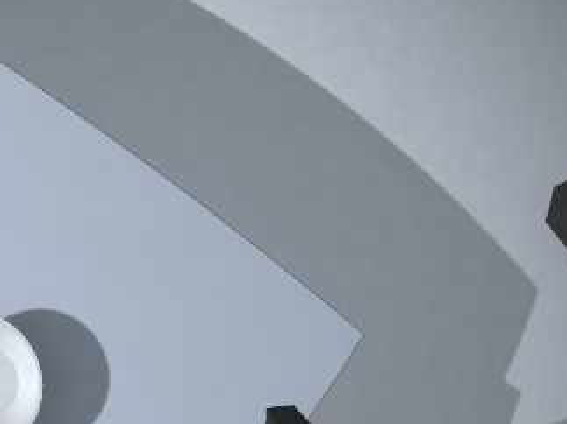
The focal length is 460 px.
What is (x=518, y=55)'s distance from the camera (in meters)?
2.120

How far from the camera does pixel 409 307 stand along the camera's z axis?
1433 millimetres

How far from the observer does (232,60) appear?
1.509 m

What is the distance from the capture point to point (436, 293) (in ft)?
4.867

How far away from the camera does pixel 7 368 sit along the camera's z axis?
0.318 meters

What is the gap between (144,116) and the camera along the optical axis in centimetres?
134.0

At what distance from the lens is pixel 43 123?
0.400 meters

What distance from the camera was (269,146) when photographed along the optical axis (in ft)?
4.728
